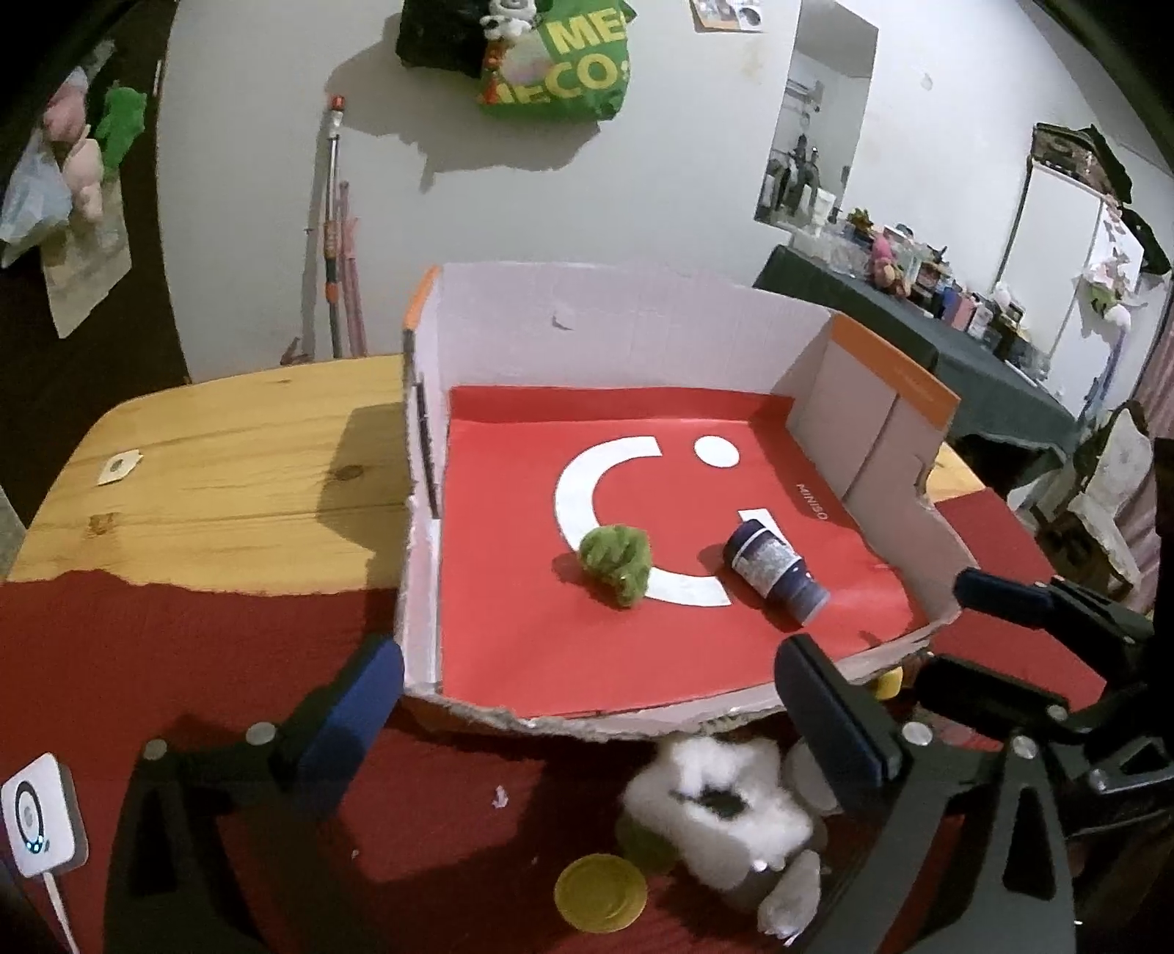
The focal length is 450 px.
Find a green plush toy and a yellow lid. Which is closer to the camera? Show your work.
Green plush toy: at (615, 564), depth ≈ 19.6 cm
Yellow lid: at (601, 891), depth ≈ 11.2 cm
Depths: 11.2 < 19.6
Answer: yellow lid
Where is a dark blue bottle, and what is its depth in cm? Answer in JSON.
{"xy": [773, 572], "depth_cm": 20.1}
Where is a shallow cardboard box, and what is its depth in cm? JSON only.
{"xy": [623, 323], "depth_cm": 26.9}
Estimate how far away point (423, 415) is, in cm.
19.0
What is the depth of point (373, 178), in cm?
80.1
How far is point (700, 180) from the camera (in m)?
0.952
